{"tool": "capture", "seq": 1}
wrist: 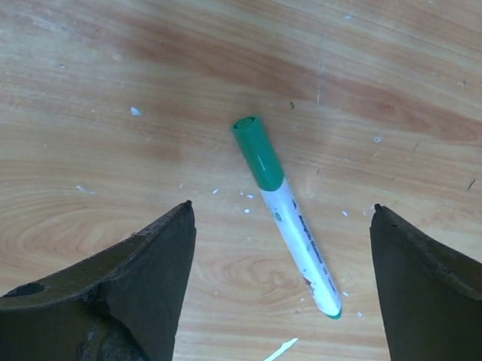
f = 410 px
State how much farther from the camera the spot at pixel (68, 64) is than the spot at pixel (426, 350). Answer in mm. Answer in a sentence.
The spot at pixel (68, 64) is farther by 61 millimetres.
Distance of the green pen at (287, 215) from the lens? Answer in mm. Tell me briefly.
Close to 180 millimetres.
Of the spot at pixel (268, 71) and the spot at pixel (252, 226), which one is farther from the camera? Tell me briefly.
The spot at pixel (252, 226).
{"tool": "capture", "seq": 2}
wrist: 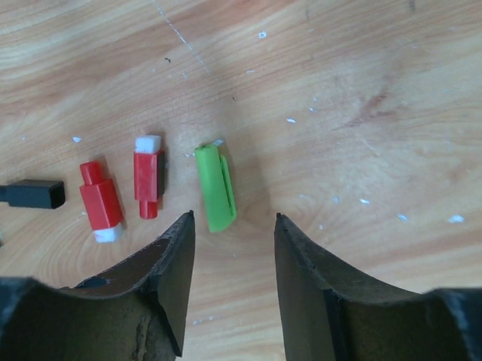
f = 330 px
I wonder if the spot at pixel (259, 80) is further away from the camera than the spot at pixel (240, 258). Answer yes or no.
No
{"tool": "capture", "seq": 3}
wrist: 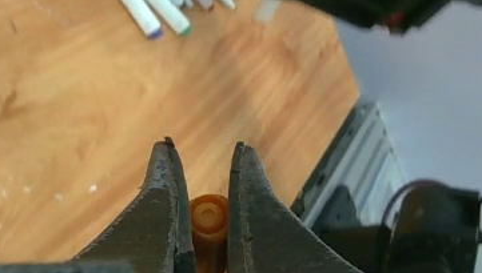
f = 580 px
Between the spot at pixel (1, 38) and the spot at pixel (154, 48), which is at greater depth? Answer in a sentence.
The spot at pixel (154, 48) is more distant.
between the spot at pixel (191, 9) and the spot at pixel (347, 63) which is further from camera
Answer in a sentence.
My answer is the spot at pixel (347, 63).
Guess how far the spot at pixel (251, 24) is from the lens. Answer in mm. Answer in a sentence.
It's about 547 millimetres away.
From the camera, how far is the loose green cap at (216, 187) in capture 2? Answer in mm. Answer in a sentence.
It's about 154 millimetres away.
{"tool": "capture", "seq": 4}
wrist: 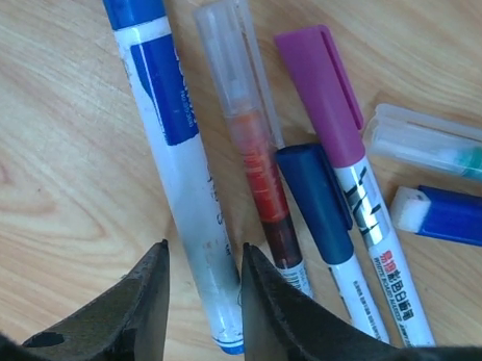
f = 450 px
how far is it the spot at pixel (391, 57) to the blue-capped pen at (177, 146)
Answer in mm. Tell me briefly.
Around 65 millimetres.
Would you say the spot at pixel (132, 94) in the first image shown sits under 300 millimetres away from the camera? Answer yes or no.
Yes
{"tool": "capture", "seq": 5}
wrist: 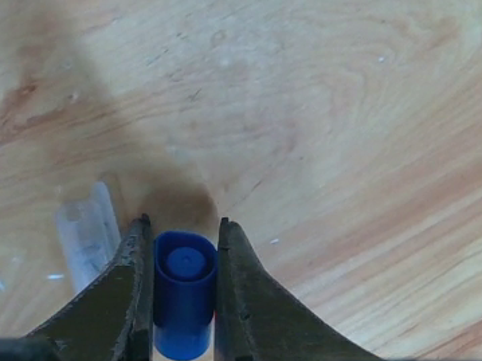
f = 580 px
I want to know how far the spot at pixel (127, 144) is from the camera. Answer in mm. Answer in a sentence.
That's 141 millimetres.
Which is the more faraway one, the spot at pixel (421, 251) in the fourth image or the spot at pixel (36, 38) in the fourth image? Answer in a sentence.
The spot at pixel (421, 251) in the fourth image is the more distant one.
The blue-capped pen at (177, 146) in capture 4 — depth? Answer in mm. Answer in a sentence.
The camera is 121 millimetres from the blue-capped pen at (177, 146) in capture 4.
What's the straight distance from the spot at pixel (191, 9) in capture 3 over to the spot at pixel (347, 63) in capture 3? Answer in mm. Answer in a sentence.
That's roughly 338 millimetres.
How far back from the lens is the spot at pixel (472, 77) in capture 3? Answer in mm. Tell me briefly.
Roughly 754 millimetres.
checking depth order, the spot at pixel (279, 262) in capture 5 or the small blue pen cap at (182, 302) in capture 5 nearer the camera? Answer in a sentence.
That would be the small blue pen cap at (182, 302) in capture 5.
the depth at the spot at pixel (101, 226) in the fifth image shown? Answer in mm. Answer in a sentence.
It's roughly 147 millimetres from the lens.
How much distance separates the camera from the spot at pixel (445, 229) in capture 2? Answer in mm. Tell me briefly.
Maybe 163 millimetres.
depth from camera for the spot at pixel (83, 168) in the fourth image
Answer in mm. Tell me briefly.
141 millimetres from the camera.
